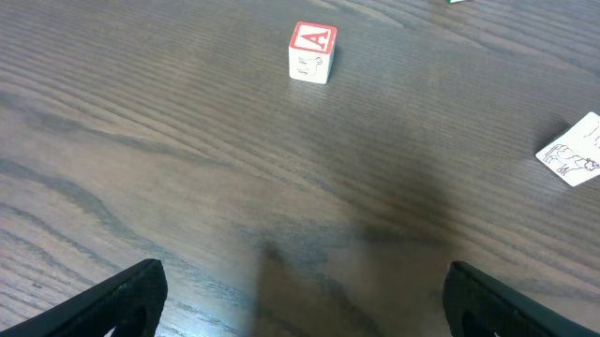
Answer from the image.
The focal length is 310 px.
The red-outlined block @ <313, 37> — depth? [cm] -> 22.0 centimeters
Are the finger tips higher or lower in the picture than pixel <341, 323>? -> higher
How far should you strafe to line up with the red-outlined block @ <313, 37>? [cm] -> 0.8 centimeters right
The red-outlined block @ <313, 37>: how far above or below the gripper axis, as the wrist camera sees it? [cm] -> 6.1 centimeters up
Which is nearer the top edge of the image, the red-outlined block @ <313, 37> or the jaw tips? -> the red-outlined block @ <313, 37>
